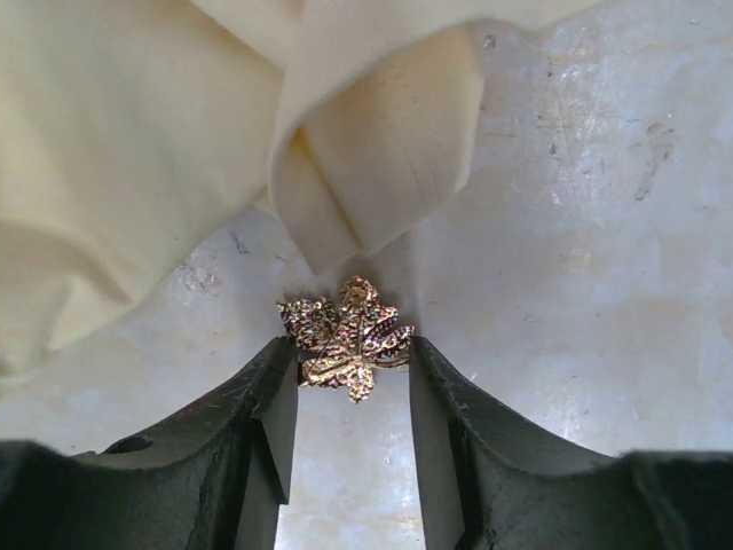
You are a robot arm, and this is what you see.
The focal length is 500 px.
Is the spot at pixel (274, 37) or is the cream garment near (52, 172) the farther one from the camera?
The cream garment near (52, 172).
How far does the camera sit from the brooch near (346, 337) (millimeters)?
Roughly 147 millimeters.
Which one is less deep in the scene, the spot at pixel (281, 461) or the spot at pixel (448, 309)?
The spot at pixel (281, 461).
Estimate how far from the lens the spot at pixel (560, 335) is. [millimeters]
Roughly 146 millimeters.
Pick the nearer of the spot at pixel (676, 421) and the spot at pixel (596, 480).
The spot at pixel (596, 480).
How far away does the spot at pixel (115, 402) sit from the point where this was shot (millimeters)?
Roughly 168 millimeters.
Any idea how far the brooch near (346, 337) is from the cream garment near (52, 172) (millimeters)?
Roughly 89 millimeters.
